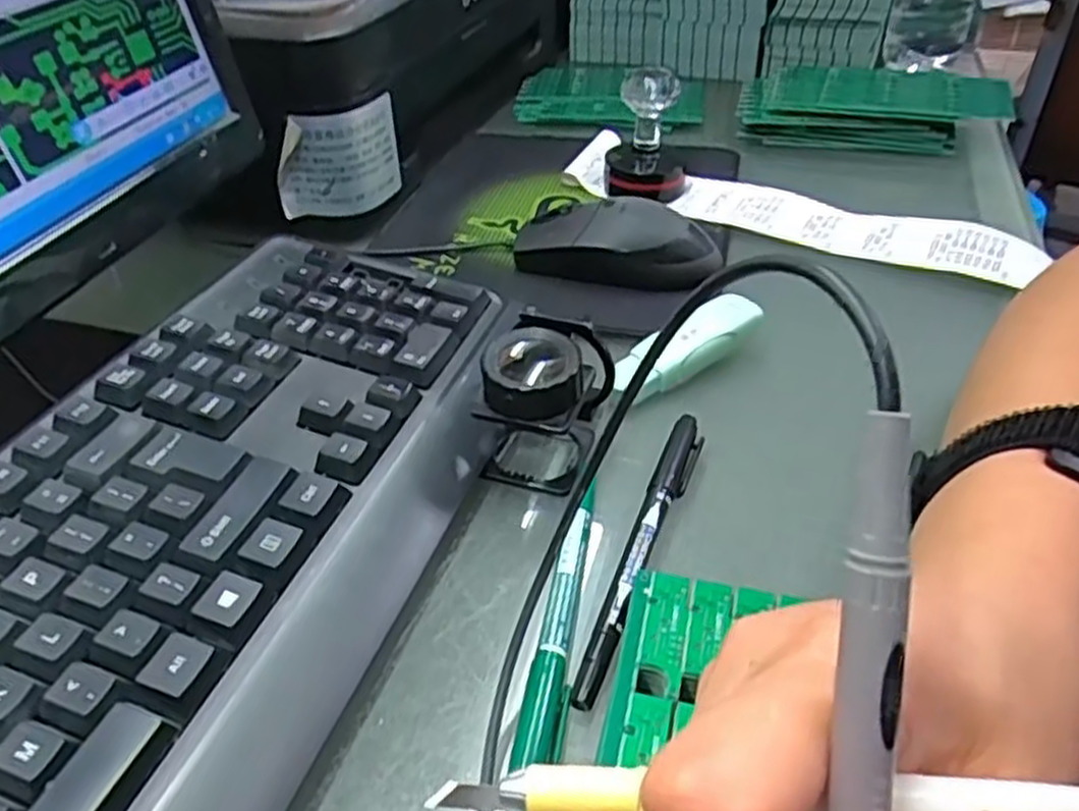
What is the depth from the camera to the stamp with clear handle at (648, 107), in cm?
51.7
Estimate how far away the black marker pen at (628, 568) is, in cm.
29.9
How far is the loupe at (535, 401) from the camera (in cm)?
33.2
